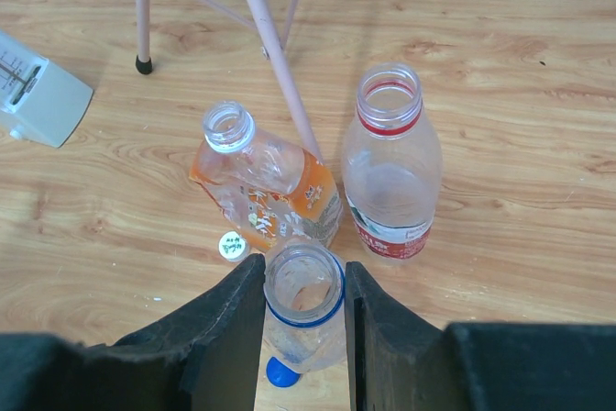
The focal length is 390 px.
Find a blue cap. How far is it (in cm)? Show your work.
Position in the image: (285, 381)
Edge pixels: (267, 366), (293, 384)
Size in the image = √((293 − 267)² + (384 − 366)²) = 32 px
Physical size ≈ 2.8 cm
Distance from the camera = focal length × physical size / size in the image = 390 × 2.8 / 32 = 34.1 cm
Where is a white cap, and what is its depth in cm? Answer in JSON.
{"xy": [234, 247], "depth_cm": 39.8}
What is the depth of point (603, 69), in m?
0.409
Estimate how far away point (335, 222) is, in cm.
31.3
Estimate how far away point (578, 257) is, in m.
0.349
